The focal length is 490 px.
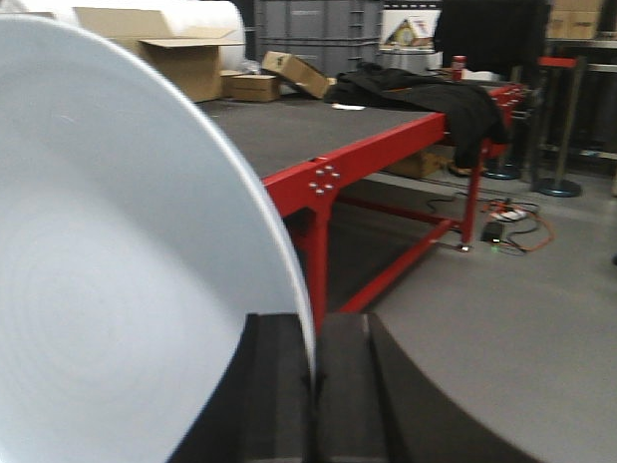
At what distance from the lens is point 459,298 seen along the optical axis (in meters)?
2.207

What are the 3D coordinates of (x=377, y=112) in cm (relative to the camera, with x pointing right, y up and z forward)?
(26.9, 46.5, 190.0)

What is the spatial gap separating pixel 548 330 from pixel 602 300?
1.350ft

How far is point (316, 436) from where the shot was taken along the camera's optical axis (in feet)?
0.263

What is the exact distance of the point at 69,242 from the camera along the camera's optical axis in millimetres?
164

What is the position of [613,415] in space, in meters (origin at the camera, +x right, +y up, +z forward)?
(0.958, -0.578, 1.574)

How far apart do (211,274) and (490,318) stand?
2.107 meters

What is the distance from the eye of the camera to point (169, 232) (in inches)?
5.82

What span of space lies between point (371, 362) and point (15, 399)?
0.136 metres

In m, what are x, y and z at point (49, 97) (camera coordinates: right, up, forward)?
(-0.079, 0.041, 0.150)

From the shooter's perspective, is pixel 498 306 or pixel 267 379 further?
pixel 498 306

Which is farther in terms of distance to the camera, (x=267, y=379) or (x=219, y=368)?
(x=219, y=368)

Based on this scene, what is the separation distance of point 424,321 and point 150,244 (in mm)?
1998

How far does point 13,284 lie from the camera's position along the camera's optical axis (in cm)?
16.9

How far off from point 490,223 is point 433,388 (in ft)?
9.956

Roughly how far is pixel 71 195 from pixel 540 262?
2.688 metres

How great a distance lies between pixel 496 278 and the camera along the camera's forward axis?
7.797 feet

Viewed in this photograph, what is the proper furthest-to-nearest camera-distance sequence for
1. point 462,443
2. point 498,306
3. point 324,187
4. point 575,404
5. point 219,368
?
point 498,306, point 575,404, point 324,187, point 219,368, point 462,443

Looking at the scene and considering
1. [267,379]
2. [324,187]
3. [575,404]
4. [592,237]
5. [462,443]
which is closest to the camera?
[462,443]

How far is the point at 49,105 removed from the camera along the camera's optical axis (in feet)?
0.494

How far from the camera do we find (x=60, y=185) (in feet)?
0.524

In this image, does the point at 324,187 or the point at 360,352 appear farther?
the point at 324,187

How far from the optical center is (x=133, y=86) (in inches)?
5.30
